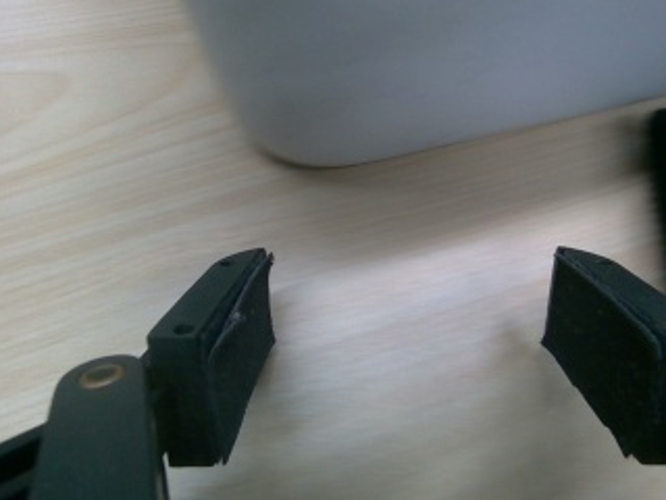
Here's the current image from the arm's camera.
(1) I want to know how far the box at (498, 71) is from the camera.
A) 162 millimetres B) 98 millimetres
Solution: B)
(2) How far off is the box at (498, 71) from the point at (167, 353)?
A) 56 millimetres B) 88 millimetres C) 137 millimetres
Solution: B)
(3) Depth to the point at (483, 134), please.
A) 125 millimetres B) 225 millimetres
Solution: A)
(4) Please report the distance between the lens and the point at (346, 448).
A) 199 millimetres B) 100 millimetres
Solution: B)
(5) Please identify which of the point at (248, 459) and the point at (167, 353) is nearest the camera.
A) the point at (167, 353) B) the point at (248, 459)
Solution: A)
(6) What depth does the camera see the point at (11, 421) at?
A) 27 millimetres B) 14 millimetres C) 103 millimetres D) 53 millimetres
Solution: C)
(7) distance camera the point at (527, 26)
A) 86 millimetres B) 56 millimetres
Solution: A)
